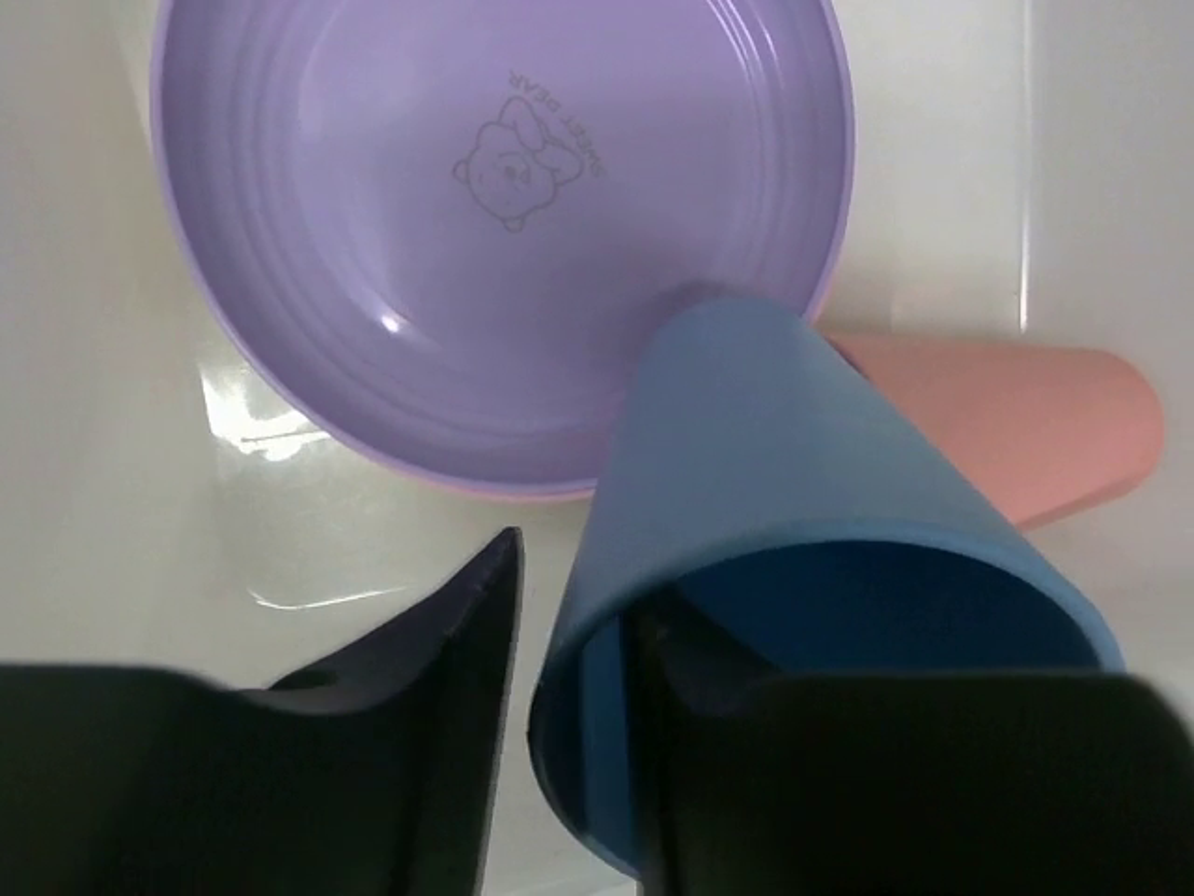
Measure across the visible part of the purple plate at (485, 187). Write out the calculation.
Actual span ≈ 19.2 cm
Opposite edges: (189, 249), (836, 249)
Apparent span = 836 - 189 = 647 px
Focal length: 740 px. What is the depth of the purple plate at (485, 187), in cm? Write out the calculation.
Depth = focal length * actual span / apparent span = 740 * 19.2 / 647 = 22.0 cm
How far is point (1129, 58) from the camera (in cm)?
25.1
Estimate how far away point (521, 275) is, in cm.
24.4
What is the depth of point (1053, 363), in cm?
24.8
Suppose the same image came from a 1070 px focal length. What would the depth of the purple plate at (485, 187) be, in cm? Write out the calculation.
Depth = focal length * actual span / apparent span = 1070 * 19.2 / 647 = 31.8 cm
